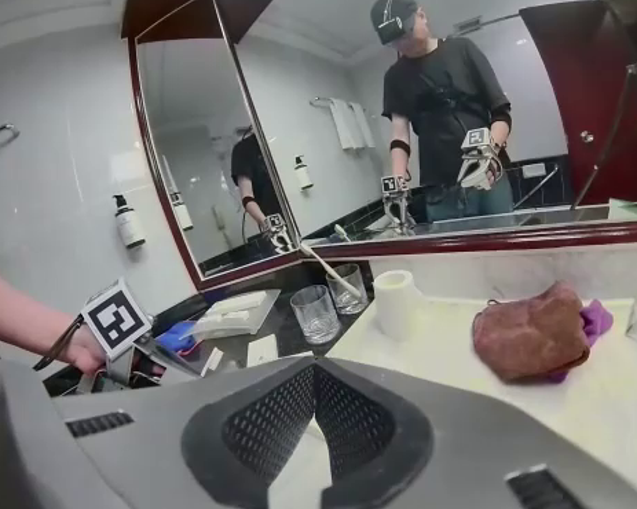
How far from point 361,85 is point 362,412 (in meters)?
2.13

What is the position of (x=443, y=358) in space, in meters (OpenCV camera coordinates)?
(0.181, 0.152, 0.257)

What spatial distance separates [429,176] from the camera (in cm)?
83.2

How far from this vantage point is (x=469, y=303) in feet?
1.10

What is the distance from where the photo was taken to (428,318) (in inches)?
13.69

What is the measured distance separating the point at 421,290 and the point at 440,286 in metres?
0.04

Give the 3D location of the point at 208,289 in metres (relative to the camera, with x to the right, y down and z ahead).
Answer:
(-0.379, 0.123, 0.661)

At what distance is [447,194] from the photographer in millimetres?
818

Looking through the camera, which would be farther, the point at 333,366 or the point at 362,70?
the point at 362,70

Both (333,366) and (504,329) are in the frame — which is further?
(504,329)

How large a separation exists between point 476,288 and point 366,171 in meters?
1.40

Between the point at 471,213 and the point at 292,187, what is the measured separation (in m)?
0.84

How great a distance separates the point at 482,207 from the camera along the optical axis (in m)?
0.74

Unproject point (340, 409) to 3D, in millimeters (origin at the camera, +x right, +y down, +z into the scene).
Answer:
(10, 68, 79)

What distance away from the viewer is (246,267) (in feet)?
2.09

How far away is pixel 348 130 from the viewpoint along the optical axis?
50.65 inches

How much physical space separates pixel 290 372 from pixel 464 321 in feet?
1.12

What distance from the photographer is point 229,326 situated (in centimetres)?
48.0

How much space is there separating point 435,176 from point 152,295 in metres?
1.18

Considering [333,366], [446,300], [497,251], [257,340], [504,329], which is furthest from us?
[257,340]

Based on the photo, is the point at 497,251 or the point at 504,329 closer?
the point at 504,329

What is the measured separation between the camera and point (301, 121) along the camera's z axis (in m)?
1.06

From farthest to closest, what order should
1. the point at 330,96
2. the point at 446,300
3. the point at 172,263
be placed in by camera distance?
the point at 330,96
the point at 172,263
the point at 446,300
